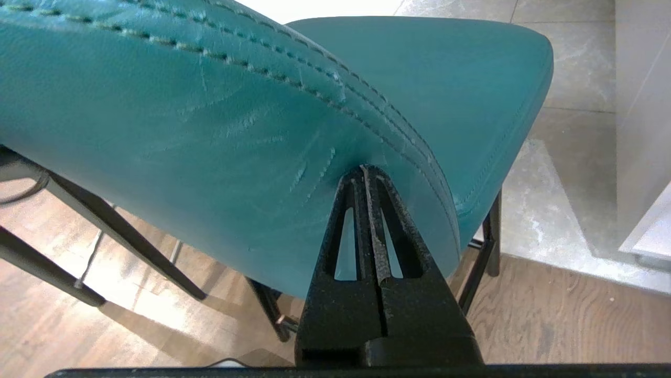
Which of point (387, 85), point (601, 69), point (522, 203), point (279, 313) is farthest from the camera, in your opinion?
point (601, 69)

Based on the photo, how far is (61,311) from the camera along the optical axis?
42.05 inches

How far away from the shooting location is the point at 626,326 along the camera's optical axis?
68.5cm

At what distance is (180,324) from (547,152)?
3.820ft

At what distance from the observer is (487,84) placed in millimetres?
324

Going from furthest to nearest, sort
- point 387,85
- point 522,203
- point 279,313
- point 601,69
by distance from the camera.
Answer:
1. point 601,69
2. point 522,203
3. point 279,313
4. point 387,85

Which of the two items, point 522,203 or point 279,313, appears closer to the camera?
point 279,313

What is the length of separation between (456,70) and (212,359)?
0.85 meters

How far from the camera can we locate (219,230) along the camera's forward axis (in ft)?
0.60

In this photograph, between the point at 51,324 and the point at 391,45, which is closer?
the point at 391,45

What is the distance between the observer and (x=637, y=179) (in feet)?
2.20

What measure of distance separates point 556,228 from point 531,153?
0.874 ft

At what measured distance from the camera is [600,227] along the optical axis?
2.711 ft

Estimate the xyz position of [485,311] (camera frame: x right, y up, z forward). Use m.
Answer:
(0.335, -0.265, 0.764)

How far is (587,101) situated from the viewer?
3.587ft

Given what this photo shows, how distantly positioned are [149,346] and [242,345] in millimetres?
279

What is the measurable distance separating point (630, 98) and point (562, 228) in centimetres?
36.2

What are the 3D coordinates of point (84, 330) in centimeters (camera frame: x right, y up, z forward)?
(-74.5, -40.4, 100.0)

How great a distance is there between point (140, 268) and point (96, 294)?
0.13 metres

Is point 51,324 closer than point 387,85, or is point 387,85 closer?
point 387,85

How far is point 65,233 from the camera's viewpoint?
4.204 feet

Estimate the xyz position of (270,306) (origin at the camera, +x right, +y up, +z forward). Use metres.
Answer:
(-0.135, -0.229, 0.691)

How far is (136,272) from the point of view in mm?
1086
